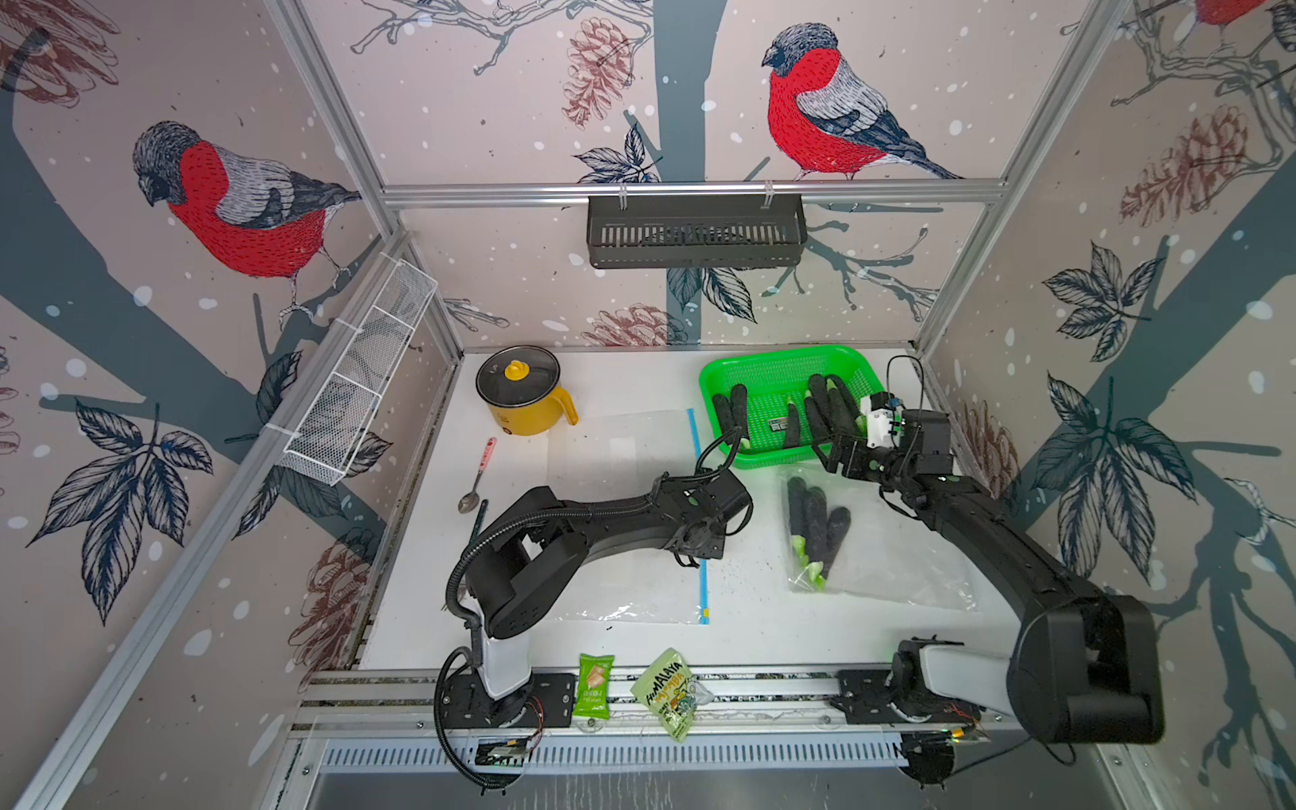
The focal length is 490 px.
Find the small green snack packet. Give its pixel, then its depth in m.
(593, 700), 0.735 m
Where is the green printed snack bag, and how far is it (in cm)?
(667, 684), 75.1 cm
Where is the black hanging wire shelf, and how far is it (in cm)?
(660, 233), 108.3 cm
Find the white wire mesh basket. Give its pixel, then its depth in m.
(337, 415), 0.828 m
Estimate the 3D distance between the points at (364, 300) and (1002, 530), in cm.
98.3
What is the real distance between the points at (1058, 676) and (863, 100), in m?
0.868
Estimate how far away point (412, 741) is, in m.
0.721
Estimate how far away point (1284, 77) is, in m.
0.497
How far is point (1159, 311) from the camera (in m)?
0.631
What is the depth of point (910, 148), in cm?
91.6
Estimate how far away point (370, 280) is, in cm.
86.6
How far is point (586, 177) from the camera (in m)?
0.956
